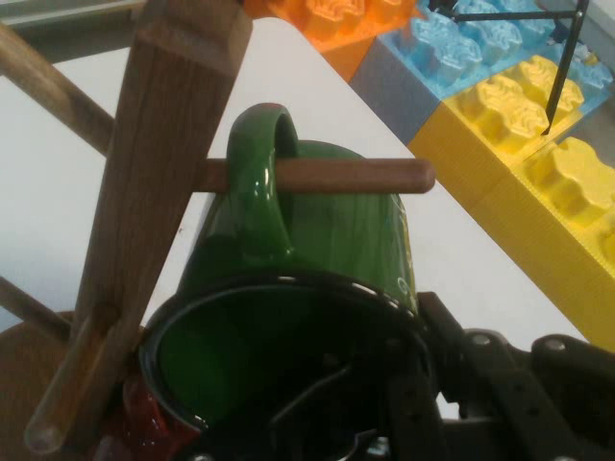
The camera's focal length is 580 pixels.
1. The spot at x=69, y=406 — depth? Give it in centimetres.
15.4 centimetres
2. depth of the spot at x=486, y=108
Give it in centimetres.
88.7 centimetres
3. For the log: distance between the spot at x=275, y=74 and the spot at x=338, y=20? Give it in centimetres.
29.6 centimetres
